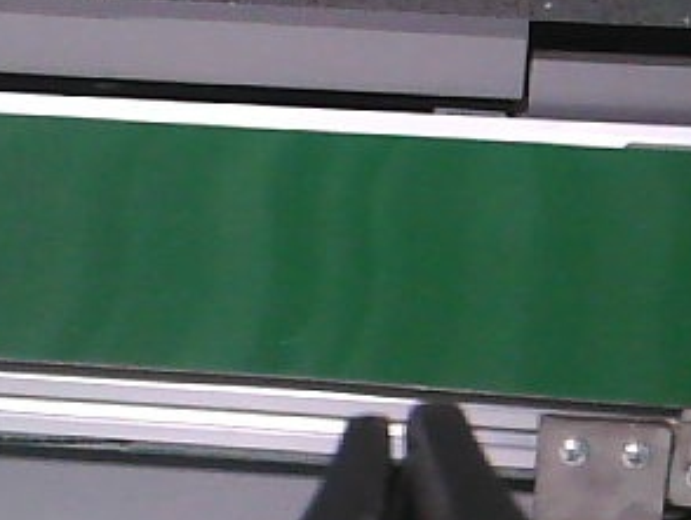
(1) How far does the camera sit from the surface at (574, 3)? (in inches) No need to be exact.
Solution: 22 inches
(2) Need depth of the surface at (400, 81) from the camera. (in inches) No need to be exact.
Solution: 24 inches
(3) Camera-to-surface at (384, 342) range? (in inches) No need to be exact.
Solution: 13 inches
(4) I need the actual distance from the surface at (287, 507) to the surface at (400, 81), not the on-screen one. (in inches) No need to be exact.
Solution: 12 inches
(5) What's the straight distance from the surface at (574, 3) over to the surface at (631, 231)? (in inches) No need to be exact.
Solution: 9 inches
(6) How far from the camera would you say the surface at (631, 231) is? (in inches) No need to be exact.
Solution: 15 inches
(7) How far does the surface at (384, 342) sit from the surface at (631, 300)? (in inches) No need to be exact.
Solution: 3 inches
